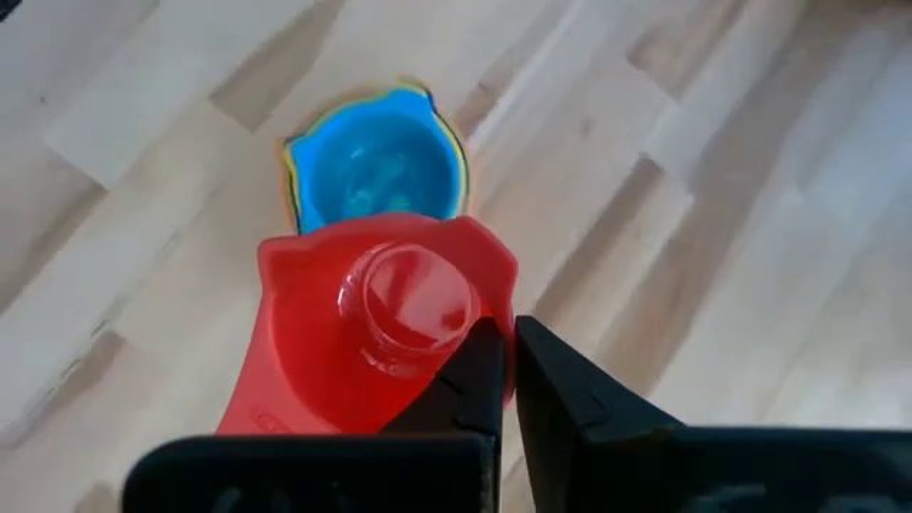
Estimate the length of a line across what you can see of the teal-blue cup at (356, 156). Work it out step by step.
Physical size ≈ 7.4 cm
Endpoints: (285, 164), (461, 146)
Size in pixels = √((461 − 285)² + (164 − 146)²) = 177 px
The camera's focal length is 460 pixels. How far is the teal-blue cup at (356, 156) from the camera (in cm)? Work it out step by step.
Depth = focal length × physical size / size in pixels = 460 × 7.4 / 177 = 19.2 cm
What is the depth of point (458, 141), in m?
0.27
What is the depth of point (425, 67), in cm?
26.4
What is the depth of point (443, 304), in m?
0.12
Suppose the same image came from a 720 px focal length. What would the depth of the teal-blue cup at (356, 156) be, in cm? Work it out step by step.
Depth = focal length × physical size / size in pixels = 720 × 7.4 / 177 = 30.1 cm
